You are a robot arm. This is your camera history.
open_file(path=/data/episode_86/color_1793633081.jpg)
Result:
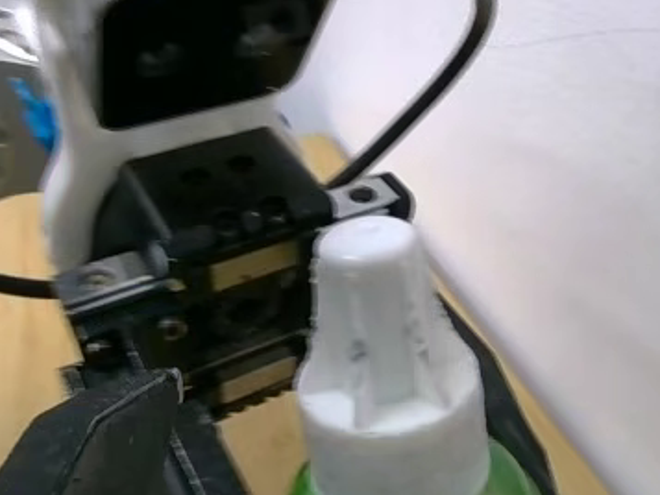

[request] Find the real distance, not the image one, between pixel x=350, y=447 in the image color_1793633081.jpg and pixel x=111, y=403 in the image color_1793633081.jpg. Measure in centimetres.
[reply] 3.3 cm.
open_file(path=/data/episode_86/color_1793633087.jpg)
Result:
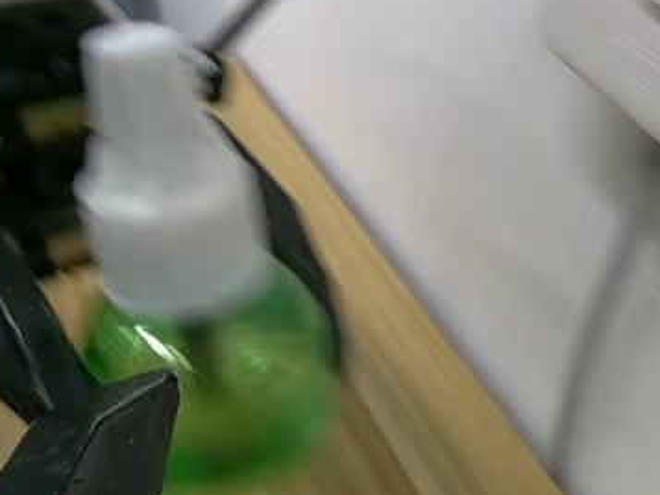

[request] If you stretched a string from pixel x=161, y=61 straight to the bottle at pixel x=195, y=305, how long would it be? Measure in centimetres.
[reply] 3.9 cm.
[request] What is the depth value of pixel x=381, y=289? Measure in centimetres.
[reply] 36.2 cm.
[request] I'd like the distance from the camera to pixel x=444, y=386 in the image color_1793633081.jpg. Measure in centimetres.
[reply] 10.0 cm.
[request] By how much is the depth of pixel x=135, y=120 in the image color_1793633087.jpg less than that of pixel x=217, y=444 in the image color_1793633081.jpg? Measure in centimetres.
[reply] 2.1 cm.
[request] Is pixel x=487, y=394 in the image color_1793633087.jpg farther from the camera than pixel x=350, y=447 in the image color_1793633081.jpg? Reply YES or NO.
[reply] YES.
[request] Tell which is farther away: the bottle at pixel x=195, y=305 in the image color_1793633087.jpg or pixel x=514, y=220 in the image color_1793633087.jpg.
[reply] Pixel x=514, y=220 in the image color_1793633087.jpg.
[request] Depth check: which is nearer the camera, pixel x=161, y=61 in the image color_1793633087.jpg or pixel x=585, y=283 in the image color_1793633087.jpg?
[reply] Pixel x=161, y=61 in the image color_1793633087.jpg.
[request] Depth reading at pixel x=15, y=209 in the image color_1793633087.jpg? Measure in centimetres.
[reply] 15.8 cm.
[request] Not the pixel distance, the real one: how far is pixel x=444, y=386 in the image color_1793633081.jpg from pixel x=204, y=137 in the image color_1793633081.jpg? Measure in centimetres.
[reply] 8.0 cm.
